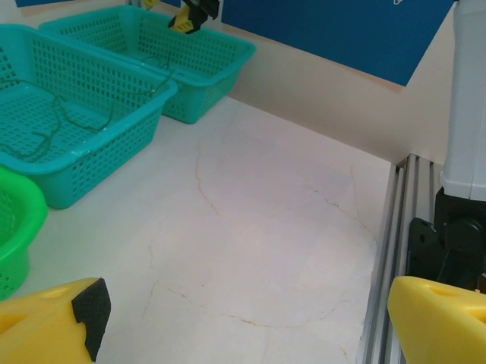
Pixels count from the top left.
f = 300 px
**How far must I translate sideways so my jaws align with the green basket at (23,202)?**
Left by 0.205 meters.

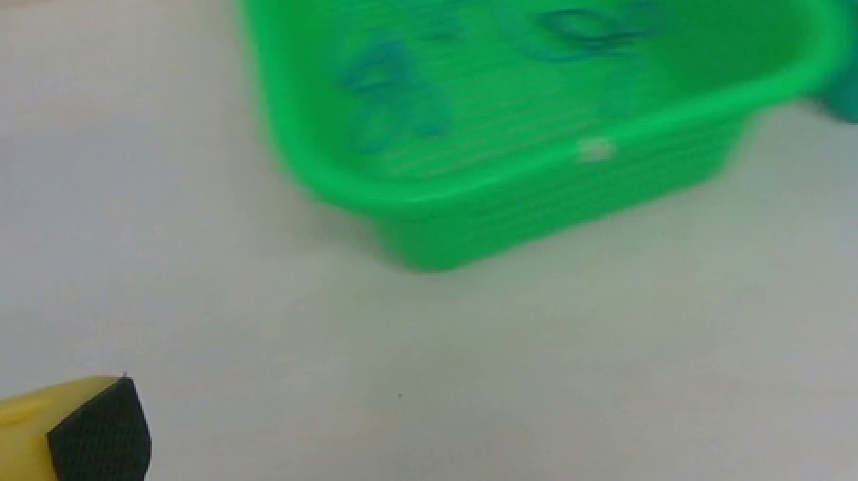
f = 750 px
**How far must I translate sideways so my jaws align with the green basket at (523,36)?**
Right by 0.010 meters.

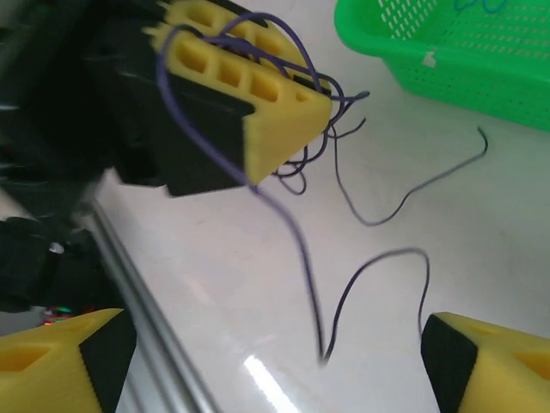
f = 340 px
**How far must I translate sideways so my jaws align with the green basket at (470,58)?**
Right by 0.114 meters.

